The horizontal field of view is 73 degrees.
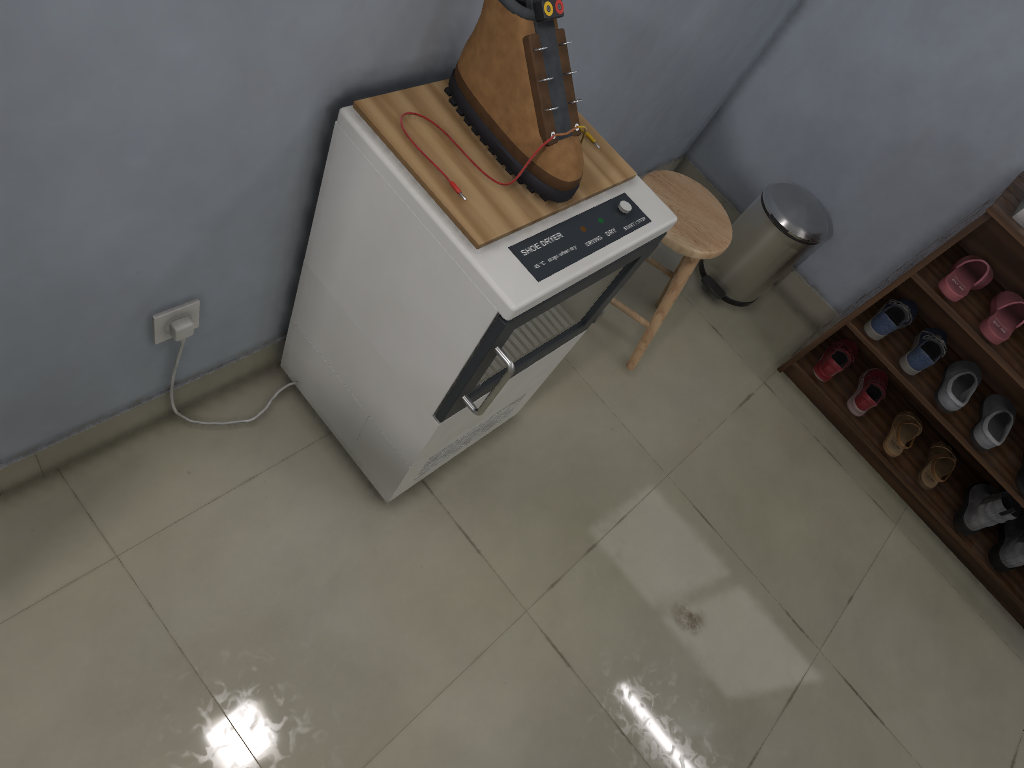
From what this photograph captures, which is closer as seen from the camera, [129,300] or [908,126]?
[129,300]

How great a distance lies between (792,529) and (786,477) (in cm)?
17.1

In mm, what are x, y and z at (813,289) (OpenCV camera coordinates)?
(1091, -342, 2496)

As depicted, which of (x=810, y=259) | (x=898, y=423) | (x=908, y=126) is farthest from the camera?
(x=810, y=259)

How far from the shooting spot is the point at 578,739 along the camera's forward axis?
1.47 m

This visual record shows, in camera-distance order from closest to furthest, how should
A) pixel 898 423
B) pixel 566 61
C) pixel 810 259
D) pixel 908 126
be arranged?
pixel 566 61
pixel 908 126
pixel 898 423
pixel 810 259

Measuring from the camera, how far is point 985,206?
74.15 inches

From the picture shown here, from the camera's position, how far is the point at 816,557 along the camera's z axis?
78.46 inches

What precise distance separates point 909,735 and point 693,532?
2.488ft

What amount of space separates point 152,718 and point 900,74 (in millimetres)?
2464

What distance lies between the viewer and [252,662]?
131.2 centimetres

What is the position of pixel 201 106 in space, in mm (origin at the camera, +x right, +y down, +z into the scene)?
(-402, -359, 892)

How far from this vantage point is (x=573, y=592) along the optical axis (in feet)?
5.39

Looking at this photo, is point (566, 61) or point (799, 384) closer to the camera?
point (566, 61)

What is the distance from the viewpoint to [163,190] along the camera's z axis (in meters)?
0.96

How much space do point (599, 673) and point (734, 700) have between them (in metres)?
0.37

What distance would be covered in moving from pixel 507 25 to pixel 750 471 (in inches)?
59.63

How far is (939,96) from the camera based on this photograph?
1991mm

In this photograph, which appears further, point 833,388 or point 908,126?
point 833,388

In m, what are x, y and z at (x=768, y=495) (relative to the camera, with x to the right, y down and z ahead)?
(0.760, 0.330, 2.043)

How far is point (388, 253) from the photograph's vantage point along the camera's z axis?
111.1 cm

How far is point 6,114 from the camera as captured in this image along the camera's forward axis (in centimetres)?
72.7

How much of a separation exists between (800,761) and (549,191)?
147.6 cm
